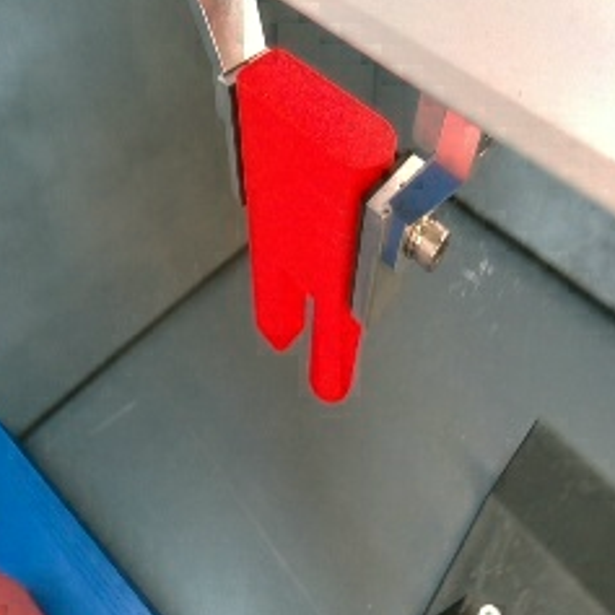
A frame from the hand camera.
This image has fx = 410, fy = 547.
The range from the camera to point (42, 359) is 0.236 m.
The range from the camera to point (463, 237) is 0.333 m.
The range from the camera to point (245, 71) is 0.125 m.
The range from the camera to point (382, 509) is 0.228 m.
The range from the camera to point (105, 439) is 0.239 m.
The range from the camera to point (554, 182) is 0.308 m.
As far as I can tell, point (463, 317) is 0.294 m from the camera.
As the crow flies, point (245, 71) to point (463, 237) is 0.253 m.
